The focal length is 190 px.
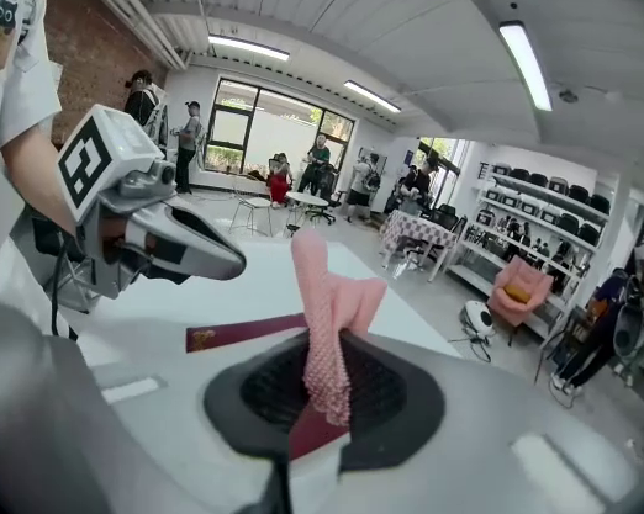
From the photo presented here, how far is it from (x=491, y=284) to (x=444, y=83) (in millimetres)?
3625

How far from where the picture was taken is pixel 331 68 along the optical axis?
7.922 ft

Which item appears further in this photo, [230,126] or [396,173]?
[396,173]

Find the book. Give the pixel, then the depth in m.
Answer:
[249, 332], 0.217 m

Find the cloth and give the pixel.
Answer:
(328, 306)

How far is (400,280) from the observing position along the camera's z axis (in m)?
2.446

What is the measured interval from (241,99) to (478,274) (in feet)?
21.292

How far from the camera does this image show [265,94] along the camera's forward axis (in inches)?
131.55

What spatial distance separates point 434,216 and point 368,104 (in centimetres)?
320.3

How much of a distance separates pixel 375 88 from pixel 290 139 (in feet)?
7.767

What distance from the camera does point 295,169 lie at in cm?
454.2

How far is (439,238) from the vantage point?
2241 mm

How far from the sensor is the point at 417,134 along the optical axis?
3.885m

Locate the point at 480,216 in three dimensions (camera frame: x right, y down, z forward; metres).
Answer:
(2.619, -0.615, 2.438)

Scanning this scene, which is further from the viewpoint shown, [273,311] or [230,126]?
[230,126]

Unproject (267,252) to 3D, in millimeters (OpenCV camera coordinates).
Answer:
(-150, -12, 498)

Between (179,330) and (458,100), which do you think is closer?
(179,330)

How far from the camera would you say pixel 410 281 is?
2459 mm

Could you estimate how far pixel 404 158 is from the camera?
16.485ft
